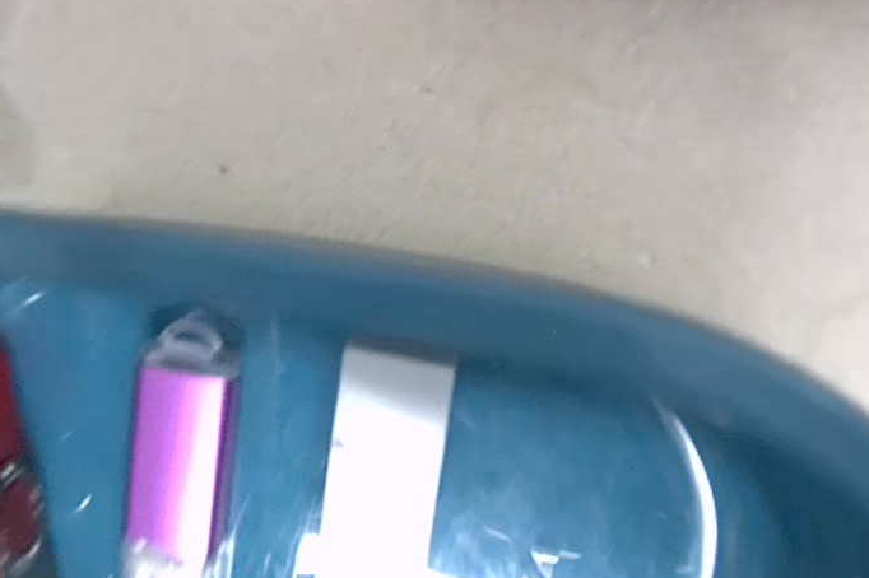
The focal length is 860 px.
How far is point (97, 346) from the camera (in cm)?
15.6
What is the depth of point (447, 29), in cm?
13.3
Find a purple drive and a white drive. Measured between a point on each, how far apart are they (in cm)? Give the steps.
Purple drive: pixel (182, 471), depth ≈ 14.8 cm
White drive: pixel (380, 523), depth ≈ 14.8 cm
Offset across the image ≈ 3.5 cm
Depth offset = 14.8 − 14.8 = 0.0 cm
Distance = √(offset across the image² + depth offset²) = √(3.5² + 0.0²) = 3.5 cm
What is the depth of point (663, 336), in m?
0.073
